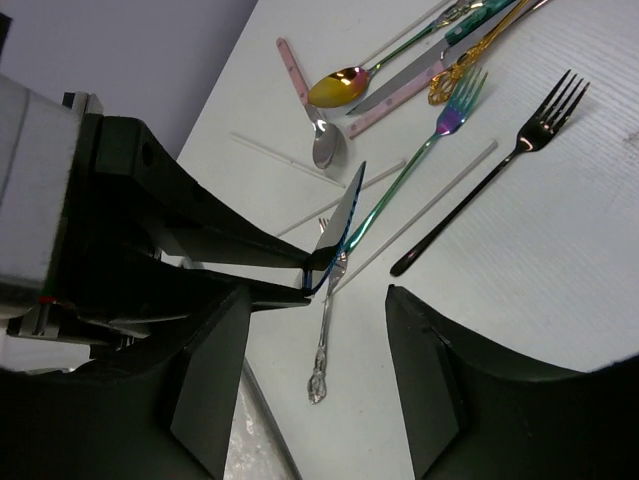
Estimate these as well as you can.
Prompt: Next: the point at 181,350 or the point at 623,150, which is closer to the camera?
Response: In the comparison between the point at 181,350 and the point at 623,150, the closer to the camera is the point at 181,350.

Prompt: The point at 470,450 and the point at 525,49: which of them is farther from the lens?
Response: In terms of distance to the camera, between the point at 470,450 and the point at 525,49 the larger belongs to the point at 525,49.

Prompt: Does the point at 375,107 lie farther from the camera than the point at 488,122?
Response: Yep

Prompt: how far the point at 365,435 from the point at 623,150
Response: The real-world distance between the point at 365,435 and the point at 623,150 is approximately 32.2 centimeters.

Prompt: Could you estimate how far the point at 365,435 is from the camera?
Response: The point at 365,435 lies at roughly 38.6 centimeters from the camera.

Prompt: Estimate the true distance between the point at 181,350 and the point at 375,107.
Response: Measured point to point, the point at 181,350 and the point at 375,107 are 35.7 centimeters apart.

